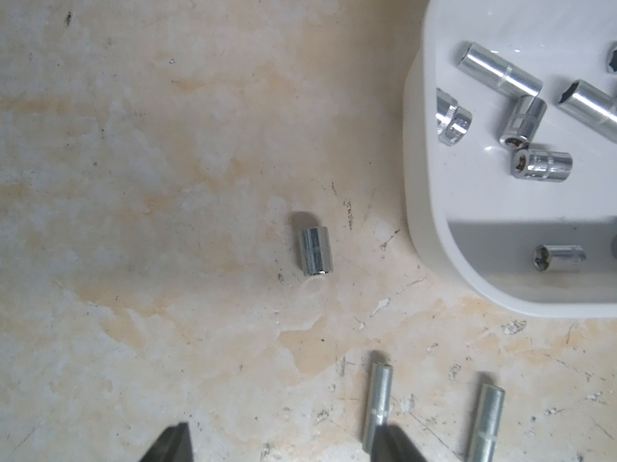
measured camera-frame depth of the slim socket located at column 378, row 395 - 0.204 m.
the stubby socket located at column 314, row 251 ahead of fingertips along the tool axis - 0.117 m.
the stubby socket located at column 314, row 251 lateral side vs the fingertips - Right.
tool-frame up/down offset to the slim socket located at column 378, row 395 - 0.078 m down.
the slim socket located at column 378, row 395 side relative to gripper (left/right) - Right.
